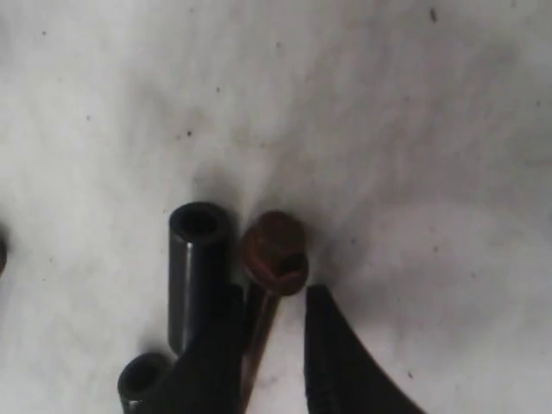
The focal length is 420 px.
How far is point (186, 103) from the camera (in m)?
0.100
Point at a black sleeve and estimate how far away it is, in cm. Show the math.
Position in the image: (199, 260)
Edge pixels: (168, 278), (229, 278)
Span in pixels = 229 - 168 = 61 px
Actual span: about 1.4 cm
Distance = focal length * actual span / span in pixels = 420 * 1.4 / 61 = 9.6 cm
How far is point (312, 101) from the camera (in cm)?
9.4
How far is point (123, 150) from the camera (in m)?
0.109
